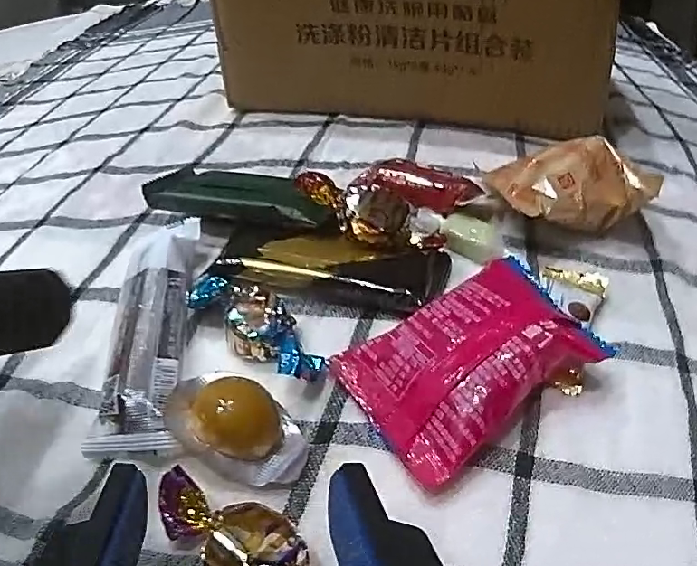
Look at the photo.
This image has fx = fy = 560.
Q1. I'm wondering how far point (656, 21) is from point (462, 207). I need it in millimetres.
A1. 3518

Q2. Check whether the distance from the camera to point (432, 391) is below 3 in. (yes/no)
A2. no

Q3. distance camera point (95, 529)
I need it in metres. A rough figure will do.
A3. 0.08

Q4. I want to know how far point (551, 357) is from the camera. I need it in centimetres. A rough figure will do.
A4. 16

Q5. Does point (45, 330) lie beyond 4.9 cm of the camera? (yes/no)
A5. yes

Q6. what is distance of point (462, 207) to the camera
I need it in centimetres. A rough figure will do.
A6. 23

